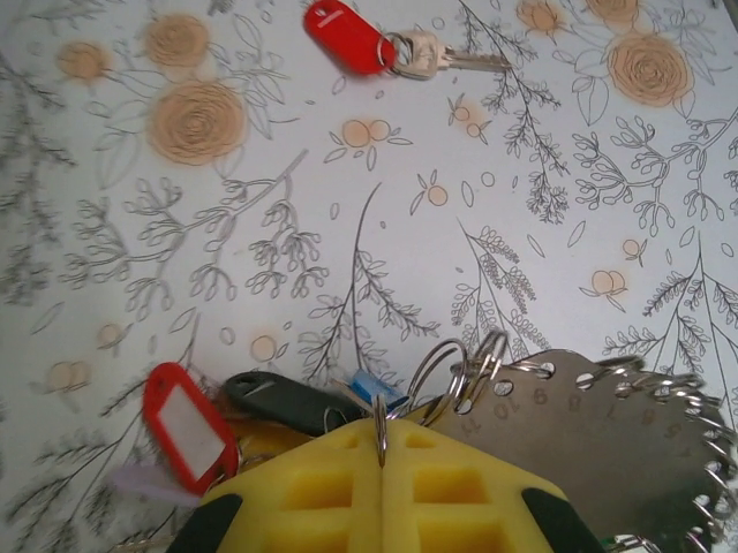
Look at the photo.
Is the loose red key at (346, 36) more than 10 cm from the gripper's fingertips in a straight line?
Yes.

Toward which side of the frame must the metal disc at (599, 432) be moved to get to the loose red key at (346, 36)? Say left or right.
left

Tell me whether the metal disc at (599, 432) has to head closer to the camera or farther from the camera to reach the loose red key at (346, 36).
farther

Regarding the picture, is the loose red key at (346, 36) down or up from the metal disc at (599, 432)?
up

